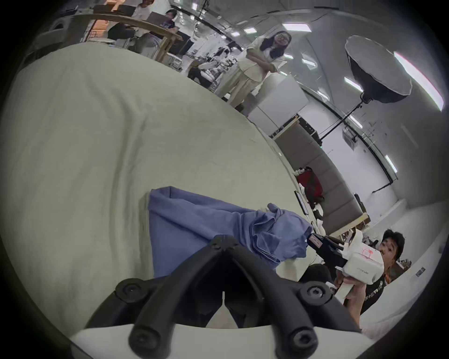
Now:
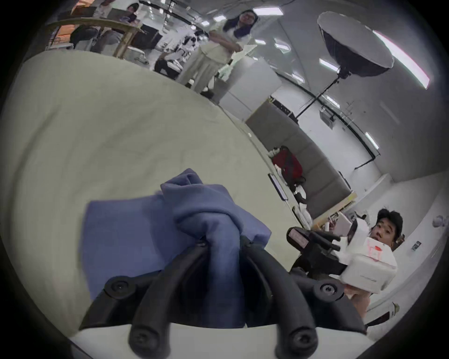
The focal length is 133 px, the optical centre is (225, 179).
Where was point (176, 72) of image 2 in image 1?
[208, 81]
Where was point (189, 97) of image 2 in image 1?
[234, 115]
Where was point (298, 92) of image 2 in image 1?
[323, 110]
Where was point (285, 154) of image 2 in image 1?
[309, 174]
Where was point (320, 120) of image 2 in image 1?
[343, 140]
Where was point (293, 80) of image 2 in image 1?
[318, 97]
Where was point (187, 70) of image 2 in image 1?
[225, 85]
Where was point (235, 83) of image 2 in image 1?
[265, 98]
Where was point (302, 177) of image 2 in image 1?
[321, 197]
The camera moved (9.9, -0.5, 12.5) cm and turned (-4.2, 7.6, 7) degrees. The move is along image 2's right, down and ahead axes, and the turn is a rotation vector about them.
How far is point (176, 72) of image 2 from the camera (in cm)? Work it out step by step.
Same point in image 1: (208, 81)
Lens distortion: too large to triangulate
Depth by eye ≈ 240.4 cm
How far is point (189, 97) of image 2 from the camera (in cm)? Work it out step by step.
Same point in image 1: (234, 115)
Lens distortion: too large to triangulate
Depth by eye ≈ 63.4 cm
